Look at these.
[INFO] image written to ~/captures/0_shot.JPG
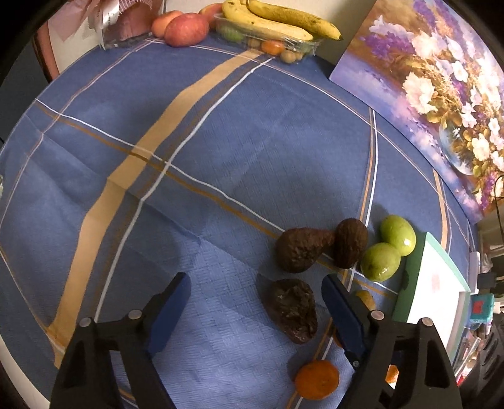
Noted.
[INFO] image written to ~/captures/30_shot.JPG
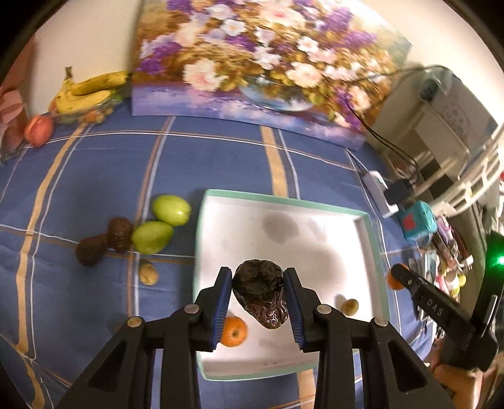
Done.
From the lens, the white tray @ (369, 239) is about 309 mm away.
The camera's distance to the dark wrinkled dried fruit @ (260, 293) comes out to 110 mm.
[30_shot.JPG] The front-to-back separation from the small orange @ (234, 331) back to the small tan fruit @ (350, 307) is 58 mm.
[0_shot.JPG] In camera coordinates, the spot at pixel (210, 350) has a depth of 121 mm.
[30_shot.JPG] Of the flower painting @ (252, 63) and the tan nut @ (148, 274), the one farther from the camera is the flower painting.
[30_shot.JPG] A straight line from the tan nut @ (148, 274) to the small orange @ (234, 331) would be 111 mm long.
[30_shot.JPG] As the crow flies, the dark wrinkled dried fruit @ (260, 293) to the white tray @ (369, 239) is 286 mm.
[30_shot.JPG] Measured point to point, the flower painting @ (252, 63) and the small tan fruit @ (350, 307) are 448 mm apart.
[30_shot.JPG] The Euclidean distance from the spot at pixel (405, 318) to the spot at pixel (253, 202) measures 389 mm.
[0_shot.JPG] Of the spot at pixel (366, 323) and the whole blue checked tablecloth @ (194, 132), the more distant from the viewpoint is the whole blue checked tablecloth @ (194, 132).
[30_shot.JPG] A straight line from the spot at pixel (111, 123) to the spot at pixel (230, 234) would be 350 mm long.
